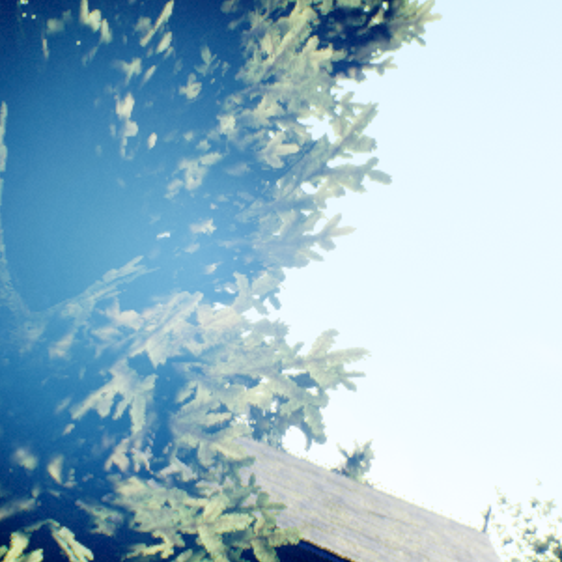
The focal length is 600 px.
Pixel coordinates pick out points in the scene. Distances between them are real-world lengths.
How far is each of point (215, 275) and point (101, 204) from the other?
2382 millimetres

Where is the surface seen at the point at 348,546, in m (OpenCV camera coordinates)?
(0.98, 3.89, 8.81)

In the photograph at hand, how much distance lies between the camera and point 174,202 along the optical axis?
7761 mm

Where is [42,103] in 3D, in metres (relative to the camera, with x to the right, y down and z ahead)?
(-2.62, -1.94, 6.50)

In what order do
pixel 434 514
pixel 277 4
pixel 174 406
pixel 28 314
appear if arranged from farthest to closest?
pixel 434 514
pixel 277 4
pixel 174 406
pixel 28 314

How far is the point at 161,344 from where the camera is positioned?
15.5ft

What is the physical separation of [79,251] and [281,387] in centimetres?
330

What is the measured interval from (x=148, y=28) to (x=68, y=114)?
1810 millimetres

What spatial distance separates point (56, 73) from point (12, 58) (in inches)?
18.4

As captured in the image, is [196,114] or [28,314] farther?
[196,114]

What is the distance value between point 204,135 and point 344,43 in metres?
3.70

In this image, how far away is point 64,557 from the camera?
568cm

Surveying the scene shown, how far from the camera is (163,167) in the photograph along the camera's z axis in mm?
7422

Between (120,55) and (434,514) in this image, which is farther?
(434,514)

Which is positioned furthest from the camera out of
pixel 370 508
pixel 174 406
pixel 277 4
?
pixel 370 508

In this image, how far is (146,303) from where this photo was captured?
802 cm

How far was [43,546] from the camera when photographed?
5691mm

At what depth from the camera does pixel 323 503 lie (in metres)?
11.1

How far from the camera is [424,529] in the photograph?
12.0 m

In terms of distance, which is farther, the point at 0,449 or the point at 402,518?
the point at 402,518

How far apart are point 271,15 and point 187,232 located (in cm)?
418

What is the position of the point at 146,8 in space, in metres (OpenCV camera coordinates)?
(-1.72, -3.49, 7.61)

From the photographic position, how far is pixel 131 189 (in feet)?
22.0
